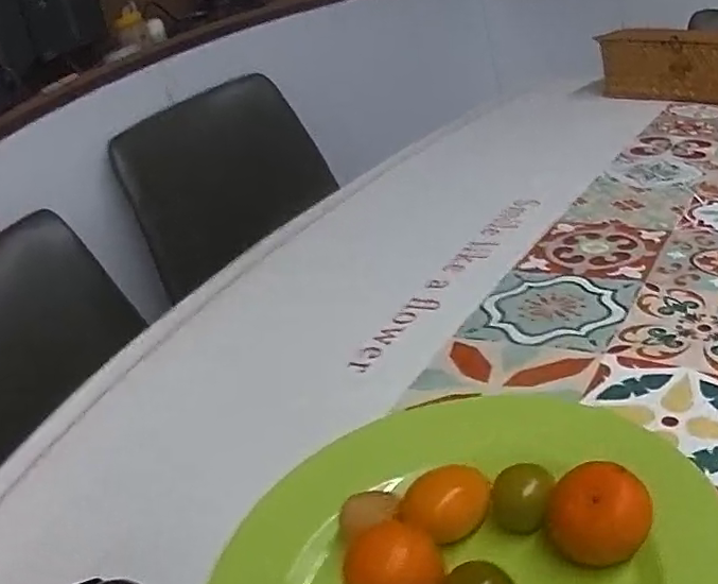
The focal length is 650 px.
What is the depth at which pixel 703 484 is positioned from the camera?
22.4 cm

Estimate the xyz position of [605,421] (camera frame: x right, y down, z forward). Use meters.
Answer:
(0.110, 0.056, 0.276)

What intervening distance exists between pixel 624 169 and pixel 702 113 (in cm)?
27.1

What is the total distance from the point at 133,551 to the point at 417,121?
1.481 metres

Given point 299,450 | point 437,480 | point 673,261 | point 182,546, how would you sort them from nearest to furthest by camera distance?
point 437,480, point 182,546, point 299,450, point 673,261

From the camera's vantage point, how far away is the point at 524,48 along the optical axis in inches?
75.06

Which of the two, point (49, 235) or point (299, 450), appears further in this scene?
point (49, 235)

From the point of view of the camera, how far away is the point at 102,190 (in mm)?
1038

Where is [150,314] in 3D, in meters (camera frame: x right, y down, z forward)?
(-0.363, 0.023, 1.104)

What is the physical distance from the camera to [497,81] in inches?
77.14

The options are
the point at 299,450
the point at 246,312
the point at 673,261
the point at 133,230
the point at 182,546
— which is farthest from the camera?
the point at 133,230

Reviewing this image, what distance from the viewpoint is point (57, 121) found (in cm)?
97.0

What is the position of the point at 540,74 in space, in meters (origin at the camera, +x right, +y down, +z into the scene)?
(0.517, -0.700, 1.917)

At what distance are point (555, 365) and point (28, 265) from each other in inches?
29.59

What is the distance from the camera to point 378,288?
1.664 ft

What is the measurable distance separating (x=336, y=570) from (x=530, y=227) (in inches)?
14.12

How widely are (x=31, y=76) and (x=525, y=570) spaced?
1.412 meters

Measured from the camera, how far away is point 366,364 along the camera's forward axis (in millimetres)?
413

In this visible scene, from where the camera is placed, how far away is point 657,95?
0.858m

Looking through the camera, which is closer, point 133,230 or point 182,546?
point 182,546

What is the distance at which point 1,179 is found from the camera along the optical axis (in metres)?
0.905

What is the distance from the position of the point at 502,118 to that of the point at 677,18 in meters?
1.093

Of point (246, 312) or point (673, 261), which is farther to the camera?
point (246, 312)
